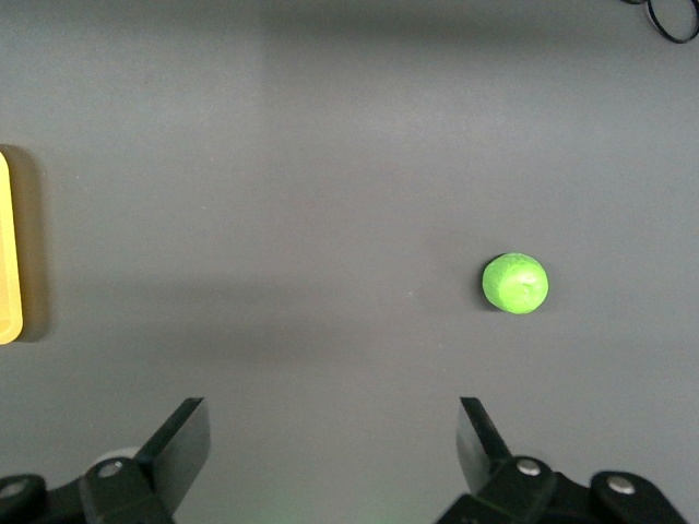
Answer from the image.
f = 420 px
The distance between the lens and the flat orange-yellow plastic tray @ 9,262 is 537mm.
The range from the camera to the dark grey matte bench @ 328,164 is 533mm.
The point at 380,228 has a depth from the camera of 549mm.
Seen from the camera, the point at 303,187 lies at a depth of 538mm.
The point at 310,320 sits 573mm from the camera.
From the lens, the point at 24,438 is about 603mm away.
